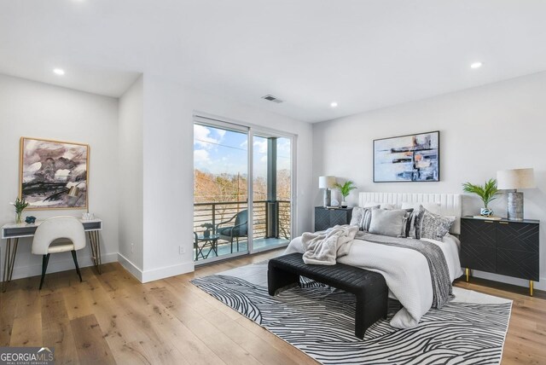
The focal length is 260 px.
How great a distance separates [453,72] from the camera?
3232 millimetres

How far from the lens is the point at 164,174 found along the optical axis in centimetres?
355

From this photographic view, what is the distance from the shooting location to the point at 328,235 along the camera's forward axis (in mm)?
3027

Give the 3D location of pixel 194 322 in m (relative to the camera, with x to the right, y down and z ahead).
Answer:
(-0.71, 1.27, 2.40)

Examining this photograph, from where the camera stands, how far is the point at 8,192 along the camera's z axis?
3.42 meters

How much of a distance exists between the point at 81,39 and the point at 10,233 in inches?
93.5

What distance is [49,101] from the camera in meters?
3.71

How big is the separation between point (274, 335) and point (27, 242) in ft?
11.8

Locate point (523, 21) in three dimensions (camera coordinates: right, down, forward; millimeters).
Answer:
(2145, -1378, 2268)

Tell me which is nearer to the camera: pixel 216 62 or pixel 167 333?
pixel 167 333

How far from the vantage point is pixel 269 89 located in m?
3.86

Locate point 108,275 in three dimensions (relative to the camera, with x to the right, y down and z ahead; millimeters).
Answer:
(-2230, 1268, 3594)

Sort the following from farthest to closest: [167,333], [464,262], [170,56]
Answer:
[464,262], [170,56], [167,333]

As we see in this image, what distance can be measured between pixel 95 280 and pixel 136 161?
1.62 metres

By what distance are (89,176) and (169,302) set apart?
250cm

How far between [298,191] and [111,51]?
3817mm

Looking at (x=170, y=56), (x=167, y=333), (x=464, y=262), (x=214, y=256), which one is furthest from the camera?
(x=214, y=256)

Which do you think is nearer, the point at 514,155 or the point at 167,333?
the point at 167,333

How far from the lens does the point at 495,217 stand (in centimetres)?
339

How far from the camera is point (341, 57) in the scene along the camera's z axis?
115 inches

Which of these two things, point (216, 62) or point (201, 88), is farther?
point (201, 88)

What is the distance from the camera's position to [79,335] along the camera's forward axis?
84.9 inches

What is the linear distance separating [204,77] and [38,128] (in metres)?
2.42
